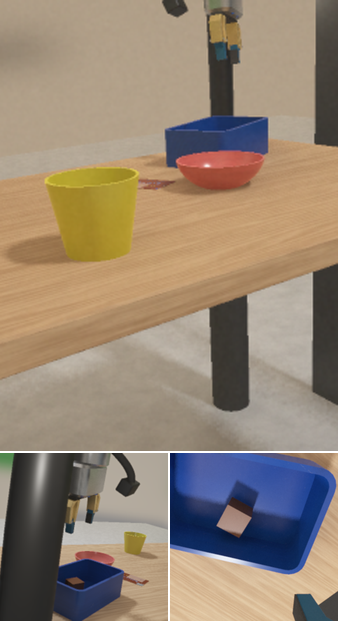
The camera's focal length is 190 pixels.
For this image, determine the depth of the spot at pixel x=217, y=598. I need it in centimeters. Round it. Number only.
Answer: 33
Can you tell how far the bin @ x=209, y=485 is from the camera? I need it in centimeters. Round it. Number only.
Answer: 24
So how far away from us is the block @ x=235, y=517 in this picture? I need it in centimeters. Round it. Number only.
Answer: 22
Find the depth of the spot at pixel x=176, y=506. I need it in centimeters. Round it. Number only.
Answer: 25
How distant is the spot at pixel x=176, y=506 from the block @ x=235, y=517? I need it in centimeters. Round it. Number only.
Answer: 9
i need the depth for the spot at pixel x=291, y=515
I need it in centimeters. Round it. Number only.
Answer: 25
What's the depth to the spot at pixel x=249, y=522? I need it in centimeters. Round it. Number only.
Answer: 26
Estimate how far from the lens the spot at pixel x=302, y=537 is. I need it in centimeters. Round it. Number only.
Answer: 22
